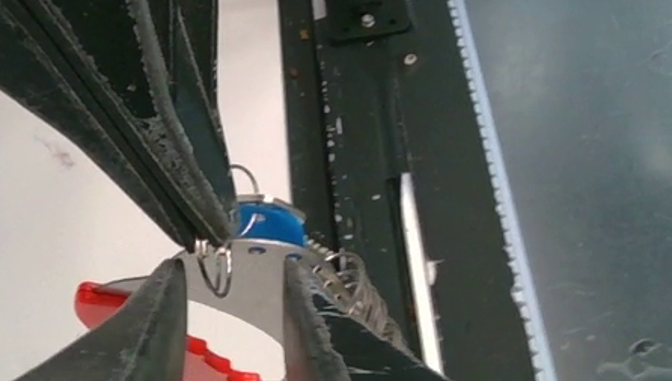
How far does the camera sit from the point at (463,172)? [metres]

0.509 m

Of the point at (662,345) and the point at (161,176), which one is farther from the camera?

the point at (662,345)

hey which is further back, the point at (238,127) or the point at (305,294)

the point at (238,127)

